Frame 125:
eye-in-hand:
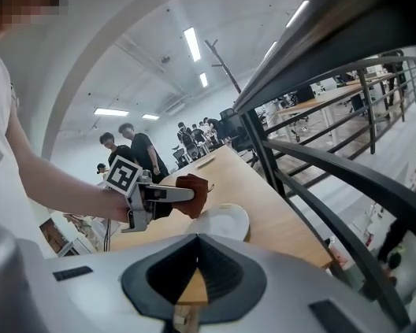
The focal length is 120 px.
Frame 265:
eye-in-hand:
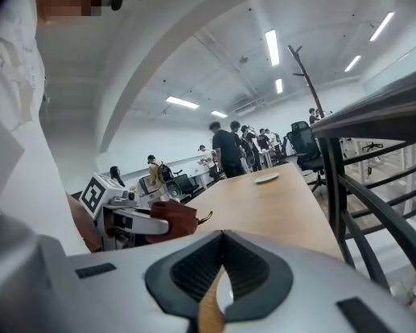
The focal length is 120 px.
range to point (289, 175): 0.66 m
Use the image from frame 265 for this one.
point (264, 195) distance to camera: 0.53 m
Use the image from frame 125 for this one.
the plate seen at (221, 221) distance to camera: 0.25 m
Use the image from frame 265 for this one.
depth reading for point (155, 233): 0.18 m
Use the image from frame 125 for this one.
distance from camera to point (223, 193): 0.37 m
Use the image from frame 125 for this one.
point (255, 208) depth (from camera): 0.24 m
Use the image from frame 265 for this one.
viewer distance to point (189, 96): 3.65 m
